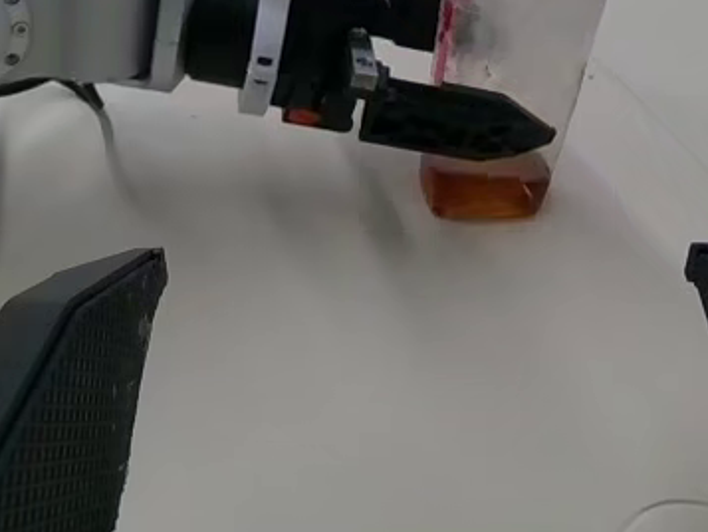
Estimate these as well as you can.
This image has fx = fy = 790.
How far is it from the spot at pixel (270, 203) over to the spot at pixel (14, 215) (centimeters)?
11.1 centimeters
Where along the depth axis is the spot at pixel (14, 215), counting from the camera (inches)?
13.3 inches
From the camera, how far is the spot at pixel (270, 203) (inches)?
14.0 inches
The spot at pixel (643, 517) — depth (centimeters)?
26.6 centimeters
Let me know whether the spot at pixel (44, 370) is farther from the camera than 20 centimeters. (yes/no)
No
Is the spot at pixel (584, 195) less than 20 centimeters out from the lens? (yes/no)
No
